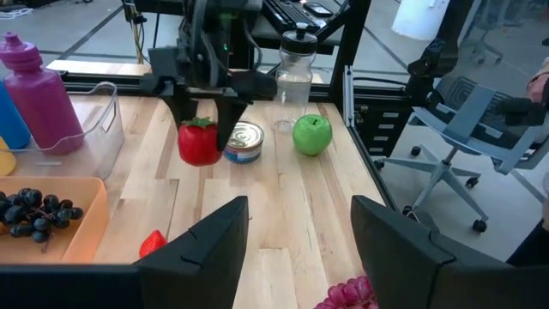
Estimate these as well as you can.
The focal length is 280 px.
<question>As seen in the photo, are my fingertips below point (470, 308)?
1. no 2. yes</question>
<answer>1. no</answer>
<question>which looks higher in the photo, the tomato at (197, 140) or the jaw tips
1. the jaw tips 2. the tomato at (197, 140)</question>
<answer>2. the tomato at (197, 140)</answer>
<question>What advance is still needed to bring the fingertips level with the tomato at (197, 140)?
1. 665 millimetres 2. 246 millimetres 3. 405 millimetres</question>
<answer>2. 246 millimetres</answer>
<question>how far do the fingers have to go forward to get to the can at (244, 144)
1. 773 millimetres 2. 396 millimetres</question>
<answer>2. 396 millimetres</answer>
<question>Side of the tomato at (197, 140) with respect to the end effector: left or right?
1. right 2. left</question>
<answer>2. left</answer>
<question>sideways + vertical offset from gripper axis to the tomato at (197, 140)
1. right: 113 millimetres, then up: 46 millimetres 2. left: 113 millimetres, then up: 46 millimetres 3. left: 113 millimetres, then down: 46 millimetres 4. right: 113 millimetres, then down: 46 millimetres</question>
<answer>3. left: 113 millimetres, then down: 46 millimetres</answer>
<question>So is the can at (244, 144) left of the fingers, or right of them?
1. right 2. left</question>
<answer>2. left</answer>
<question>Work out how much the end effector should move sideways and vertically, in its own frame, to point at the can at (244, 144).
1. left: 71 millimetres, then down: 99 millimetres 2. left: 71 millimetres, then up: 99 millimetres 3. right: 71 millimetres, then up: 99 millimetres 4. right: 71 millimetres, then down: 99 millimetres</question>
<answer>1. left: 71 millimetres, then down: 99 millimetres</answer>
